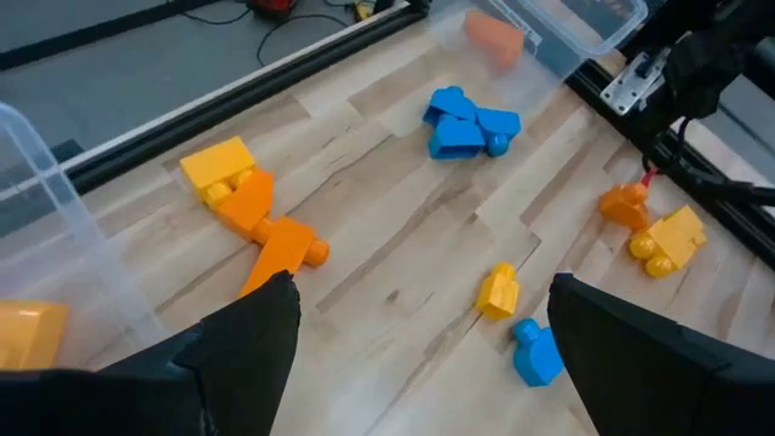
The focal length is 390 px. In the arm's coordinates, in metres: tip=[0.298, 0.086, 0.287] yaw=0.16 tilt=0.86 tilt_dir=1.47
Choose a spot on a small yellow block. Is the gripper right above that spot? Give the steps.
Small yellow block: pixel (499, 292)
Where the gripper would land: (312, 381)
Offset right in the image: about 0.186 m
Offset up in the image: about 0.090 m
Image right, in the arm's axes = (cos(yaw), sin(yaw)) = (cos(0.16), sin(0.16)) = (0.987, 0.159)
Image up, in the arm's axes = (-sin(yaw), cos(yaw)) = (-0.159, 0.987)
Move = offset right * image right + offset up * image up = 0.186 * (0.987, 0.159) + 0.090 * (-0.159, 0.987) = (0.169, 0.118) m
New position = tip + move = (0.298, 0.086) + (0.169, 0.118) = (0.467, 0.204) m
Length of the move = sqrt(0.169^2 + 0.118^2) = 0.206 m
Lined up (within 0.02 m)? 0.206 >= 0.02, so no
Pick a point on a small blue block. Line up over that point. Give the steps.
Small blue block: pixel (451, 103)
Where the gripper would land: (312, 381)
Offset right in the image: about 0.145 m
Offset up in the image: about 0.338 m
Image right, in the arm's axes = (cos(yaw), sin(yaw)) = (cos(0.16), sin(0.16)) = (0.987, 0.159)
Image up, in the arm's axes = (-sin(yaw), cos(yaw)) = (-0.159, 0.987)
Move = offset right * image right + offset up * image up = 0.145 * (0.987, 0.159) + 0.338 * (-0.159, 0.987) = (0.089, 0.357) m
New position = tip + move = (0.298, 0.086) + (0.089, 0.357) = (0.387, 0.443) m
Length of the move = sqrt(0.089^2 + 0.357^2) = 0.368 m
Lined up to begin with (within 0.02 m)? 0.368 >= 0.02, so no
